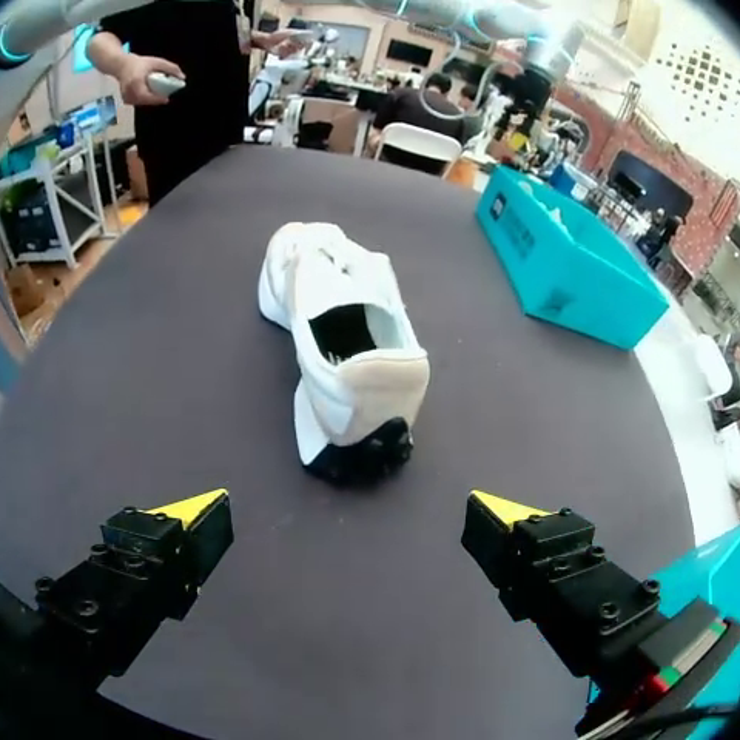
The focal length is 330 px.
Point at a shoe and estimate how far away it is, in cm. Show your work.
Location: (329, 289)
Edge pixels: (298, 361), (413, 330)
Size in pixels = √((413 − 298)² + (361 − 330)²) = 119 px
True size ≈ 8.1 cm
Distance from the camera = focal length × true size ÷ size in pixels = 330 × 8.1 ÷ 119 = 22.5 cm
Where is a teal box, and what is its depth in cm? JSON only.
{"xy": [575, 276], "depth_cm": 36.6}
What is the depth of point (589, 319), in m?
0.422
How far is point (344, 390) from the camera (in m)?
0.188
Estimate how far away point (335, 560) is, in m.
0.208
